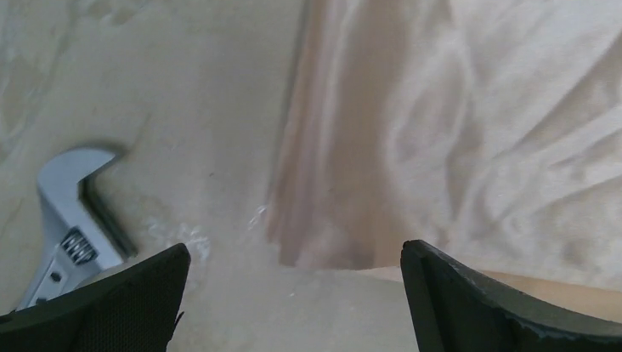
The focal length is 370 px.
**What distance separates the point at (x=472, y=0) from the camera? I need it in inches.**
7.0 inches

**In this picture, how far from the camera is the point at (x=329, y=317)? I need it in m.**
0.211 metres

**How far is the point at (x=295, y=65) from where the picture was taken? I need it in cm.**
19.1 centimetres

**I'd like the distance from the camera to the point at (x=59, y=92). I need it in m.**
0.205 metres

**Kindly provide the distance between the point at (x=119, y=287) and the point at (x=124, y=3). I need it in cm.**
16.1 centimetres

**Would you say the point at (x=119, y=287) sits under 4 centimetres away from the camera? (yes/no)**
No

